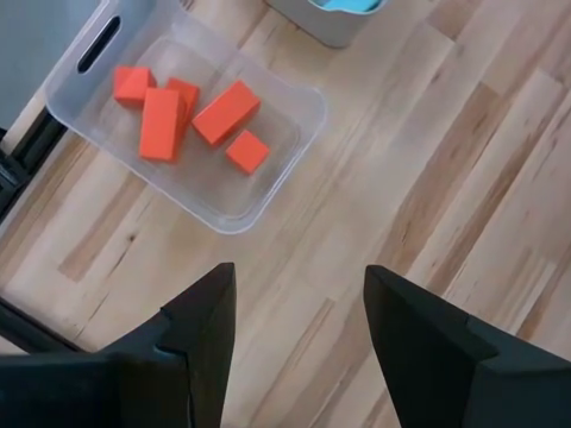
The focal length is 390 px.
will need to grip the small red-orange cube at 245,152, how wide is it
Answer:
3.1 centimetres
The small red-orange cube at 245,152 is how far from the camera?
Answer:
35.5 centimetres
